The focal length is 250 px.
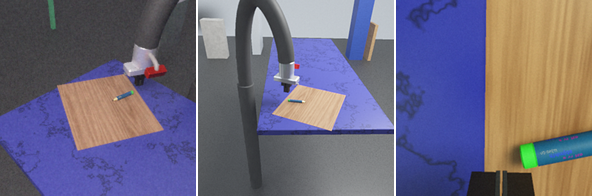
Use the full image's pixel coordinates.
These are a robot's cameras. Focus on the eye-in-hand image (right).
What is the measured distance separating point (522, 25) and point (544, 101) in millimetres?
46

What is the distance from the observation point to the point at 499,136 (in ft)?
0.51

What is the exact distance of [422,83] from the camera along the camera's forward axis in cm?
14.7

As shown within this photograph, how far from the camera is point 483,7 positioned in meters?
0.13

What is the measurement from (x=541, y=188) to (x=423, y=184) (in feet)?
0.26

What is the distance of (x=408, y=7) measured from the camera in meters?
0.13

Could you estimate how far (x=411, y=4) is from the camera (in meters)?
0.13

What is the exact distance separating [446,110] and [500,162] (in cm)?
4.9

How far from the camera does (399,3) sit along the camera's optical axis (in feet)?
0.43

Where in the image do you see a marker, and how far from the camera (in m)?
(587,144), 0.142 m

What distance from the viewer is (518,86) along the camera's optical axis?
145 millimetres

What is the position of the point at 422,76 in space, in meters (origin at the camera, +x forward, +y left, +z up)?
(0.145, 0.041, 0.012)

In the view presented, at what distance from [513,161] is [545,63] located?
0.219ft

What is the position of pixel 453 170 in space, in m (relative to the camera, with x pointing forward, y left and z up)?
(0.167, 0.027, -0.048)

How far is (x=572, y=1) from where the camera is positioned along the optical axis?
5.07 inches
